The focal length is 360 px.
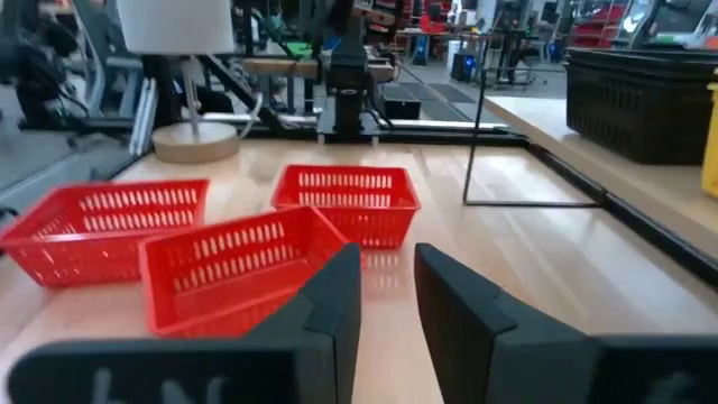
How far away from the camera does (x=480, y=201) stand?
0.535 meters

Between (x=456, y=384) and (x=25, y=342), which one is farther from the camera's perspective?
(x=25, y=342)

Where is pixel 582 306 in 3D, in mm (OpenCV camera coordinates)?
(214, 99, 343)

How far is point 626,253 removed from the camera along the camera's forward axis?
43.1 cm

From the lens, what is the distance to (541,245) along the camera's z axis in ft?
1.428

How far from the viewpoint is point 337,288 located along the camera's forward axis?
7.5 cm

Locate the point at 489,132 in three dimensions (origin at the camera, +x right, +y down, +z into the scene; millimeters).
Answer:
(289, -153, 796)

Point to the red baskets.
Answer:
[349,202]

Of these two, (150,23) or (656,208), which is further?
(150,23)

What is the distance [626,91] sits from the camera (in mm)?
252

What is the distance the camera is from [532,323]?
0.062m

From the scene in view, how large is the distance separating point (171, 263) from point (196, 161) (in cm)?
34.4

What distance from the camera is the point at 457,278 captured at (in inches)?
3.18

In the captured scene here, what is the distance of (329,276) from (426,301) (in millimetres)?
28

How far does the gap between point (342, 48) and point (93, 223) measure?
1.582 feet

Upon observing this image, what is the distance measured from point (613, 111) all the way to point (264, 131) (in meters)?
0.621

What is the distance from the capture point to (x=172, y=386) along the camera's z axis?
0.115 ft

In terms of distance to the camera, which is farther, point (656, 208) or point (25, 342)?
point (25, 342)
